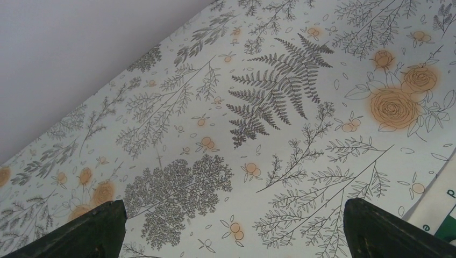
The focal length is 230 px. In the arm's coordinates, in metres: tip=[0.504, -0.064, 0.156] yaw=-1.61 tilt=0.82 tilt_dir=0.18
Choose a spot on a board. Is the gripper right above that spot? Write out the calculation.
Board: at (443, 217)
Spot straight below the gripper: (267, 214)
Gap right in the picture ≈ 0.144 m
Gap up in the picture ≈ -0.003 m
Picture right, in the arm's axes = (cos(yaw), sin(yaw)) = (cos(-1.61), sin(-1.61)) = (-0.039, -0.999)
Picture up, in the arm's axes = (-sin(yaw), cos(yaw)) = (0.999, -0.039)
Move = gap right * picture right + gap up * picture up = 0.144 * (-0.039, -0.999) + (-0.003) * (0.999, -0.039) = (-0.009, -0.144) m
New position = tip + move = (0.504, -0.064) + (-0.009, -0.144) = (0.495, -0.208) m
Distance to move = sqrt((-0.009)^2 + (-0.144)^2) = 0.144 m
Lined up (within 0.02 m)? 0.144 >= 0.02, so no
